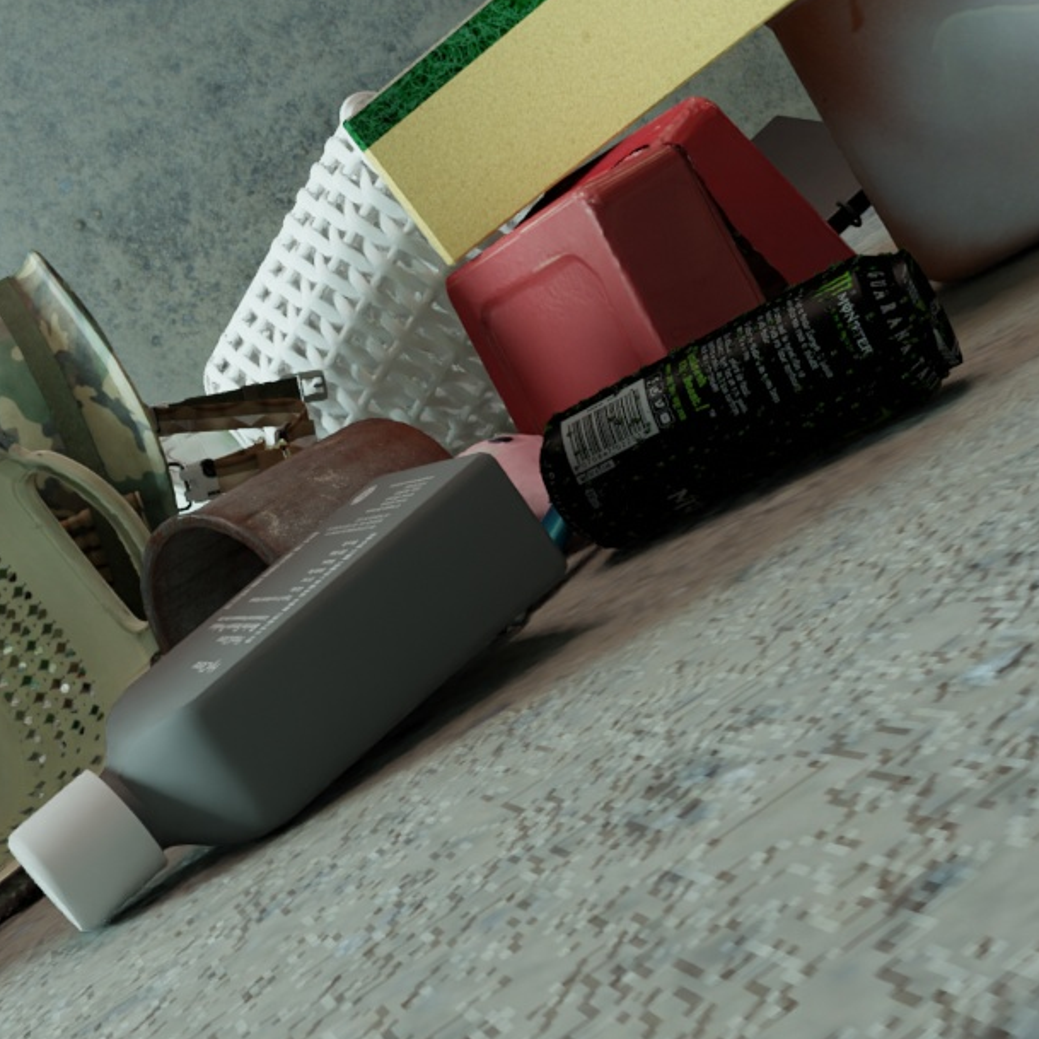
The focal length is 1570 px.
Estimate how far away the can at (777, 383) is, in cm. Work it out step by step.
Edges: (550, 501), (940, 303)
Real span ≈ 14.7 cm
Apparent span = √((940 - 550)² + (501 - 303)²) = 437 px
Distance = focal length · real span / apparent span = 1570 · 14.7 / 437 = 52.8 cm
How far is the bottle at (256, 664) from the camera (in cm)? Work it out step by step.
Edges: (45, 893), (523, 495)
Real span ≈ 18.6 cm
Apparent span = √((523 - 45)² + (893 - 495)²) = 622 px
Distance = focal length · real span / apparent span = 1570 · 18.6 / 622 = 46.9 cm
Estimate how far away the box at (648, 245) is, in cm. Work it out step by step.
Edges: (473, 348), (781, 172)
Real span ≈ 14.9 cm
Apparent span = √((781 - 473)² + (348 - 172)²) = 355 px
Distance = focal length · real span / apparent span = 1570 · 14.9 / 355 = 65.9 cm
